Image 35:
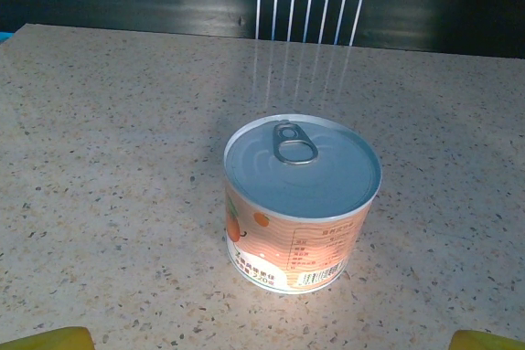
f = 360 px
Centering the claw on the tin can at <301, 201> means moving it 1.3 centimetres to the right and 0.9 centimetres up.
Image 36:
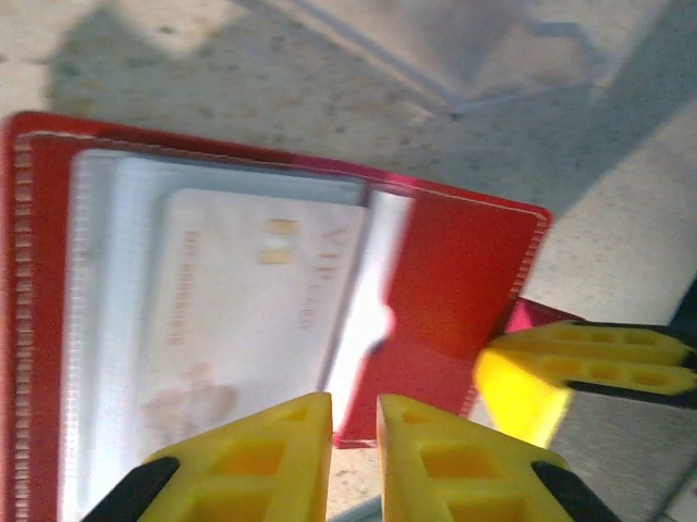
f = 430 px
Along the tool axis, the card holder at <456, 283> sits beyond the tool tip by 6.4 centimetres.
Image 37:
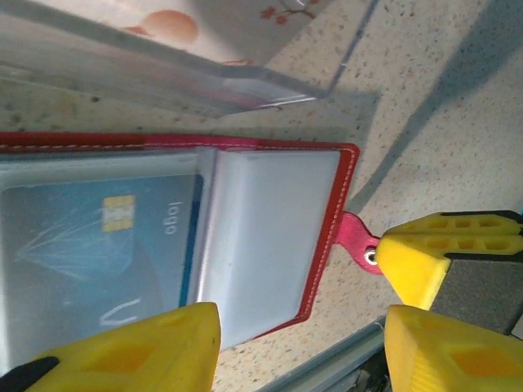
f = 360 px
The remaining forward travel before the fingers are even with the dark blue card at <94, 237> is 1.4 centimetres.
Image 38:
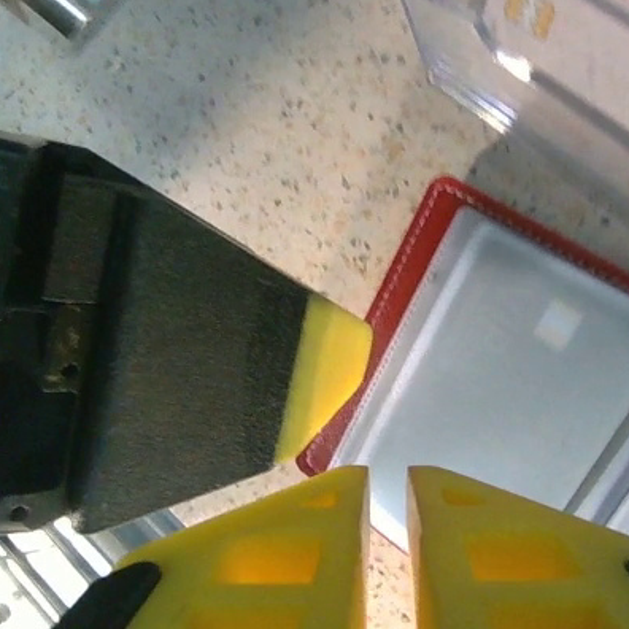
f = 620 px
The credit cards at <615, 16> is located 9.6 centimetres from the end effector's fingertips.
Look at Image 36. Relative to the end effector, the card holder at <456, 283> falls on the right.
